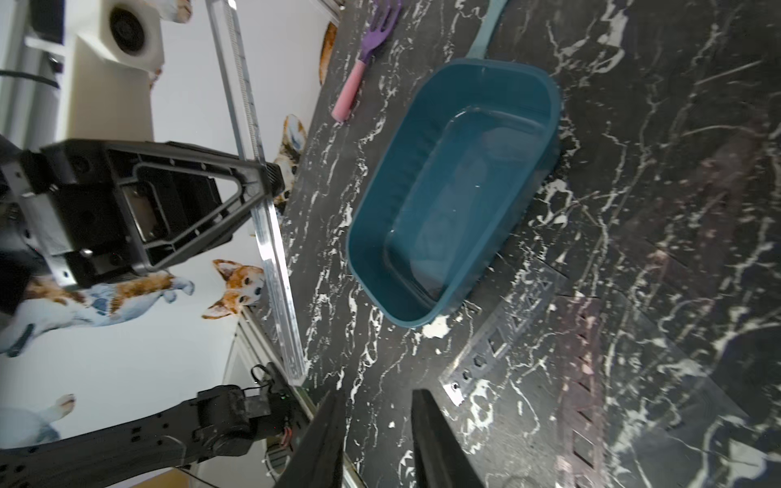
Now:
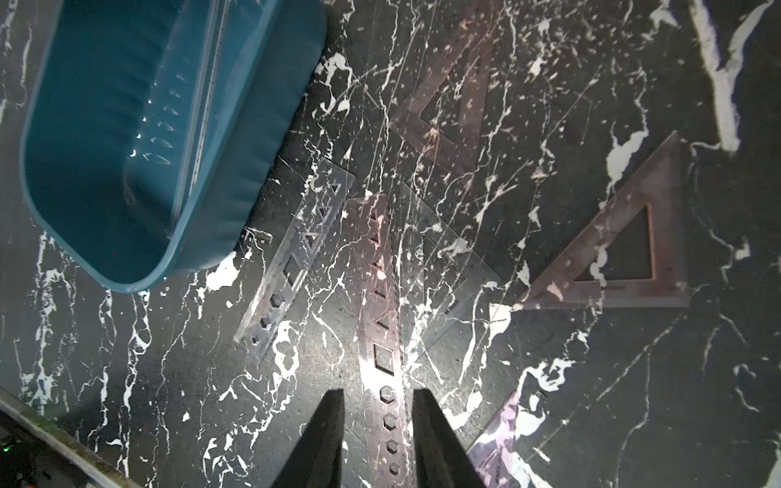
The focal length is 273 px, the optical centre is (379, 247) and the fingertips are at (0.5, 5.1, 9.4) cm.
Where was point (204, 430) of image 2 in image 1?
[404, 441]
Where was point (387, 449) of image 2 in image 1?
out of view
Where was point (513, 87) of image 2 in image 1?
[776, 223]
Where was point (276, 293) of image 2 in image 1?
[480, 355]
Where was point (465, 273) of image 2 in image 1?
[696, 397]
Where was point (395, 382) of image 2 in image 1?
[594, 476]
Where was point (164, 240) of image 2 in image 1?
[412, 294]
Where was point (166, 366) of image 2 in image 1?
[383, 381]
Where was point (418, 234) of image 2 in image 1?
[634, 342]
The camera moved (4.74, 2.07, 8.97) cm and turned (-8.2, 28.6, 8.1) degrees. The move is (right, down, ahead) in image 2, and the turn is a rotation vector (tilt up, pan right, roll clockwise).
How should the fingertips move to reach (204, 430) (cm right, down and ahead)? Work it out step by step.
Match in image 1: (404, 441)
Lens distortion: small
Without the rotation = (404, 441) rotated by (8.2, -28.6, -8.1) degrees = (290, 400)
Disparity in x = 290 - 204 = 86 px
Pixels from centre = 290 - 379 = -89 px
Depth = (focal length × move right - pixels from centre × move ahead) / disparity = (273 × 4.74 - (-89) × 8.97) / 86 = (1294.02 - (-798.33)) / 86 = 2092.35 / 86 = 24.3 cm
Right of the camera ≈ -15.5 cm
Down from the camera ≈ 15.2 cm
Offset = (right, down, depth) - fingertips = (-15.5, 15.2, 24.3) - (0.5, 5.1, 9.4) = (-16.0, 10.1, 14.9) cm
Between the fingers? no
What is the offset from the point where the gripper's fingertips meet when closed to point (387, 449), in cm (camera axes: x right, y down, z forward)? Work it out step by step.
Match in image 1: out of view, so can't triangulate
Depth by eye ≈ 19.8 cm
Right of the camera ≈ 0.6 cm
Down from the camera ≈ 13.7 cm
Offset = (right, down, depth) - fingertips = (0.6, 13.7, 19.8) - (0.5, 5.1, 9.4) = (0.1, 8.6, 10.4) cm
Between the fingers? no
